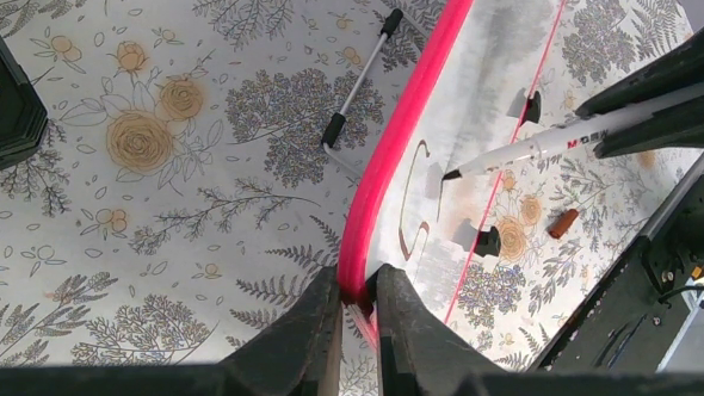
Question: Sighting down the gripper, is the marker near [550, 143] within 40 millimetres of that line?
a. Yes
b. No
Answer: b

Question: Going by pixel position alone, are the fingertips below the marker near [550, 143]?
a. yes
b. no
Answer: a

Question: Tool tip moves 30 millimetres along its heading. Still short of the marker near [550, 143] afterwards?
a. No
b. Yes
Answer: b

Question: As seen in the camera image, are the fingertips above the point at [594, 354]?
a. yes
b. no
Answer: a

